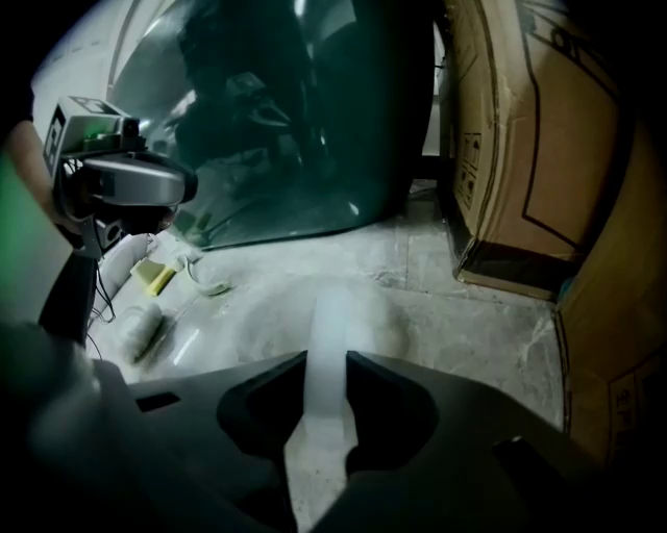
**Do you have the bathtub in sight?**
no

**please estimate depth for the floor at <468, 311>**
Relative to the camera, the floor at <468, 311> sits at a depth of 6.2 in.

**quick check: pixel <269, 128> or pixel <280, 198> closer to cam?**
Checking pixel <269, 128> against pixel <280, 198>, the one with less depth is pixel <269, 128>.

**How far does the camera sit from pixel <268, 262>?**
From where the picture was taken, pixel <268, 262> is about 12.1 in away.

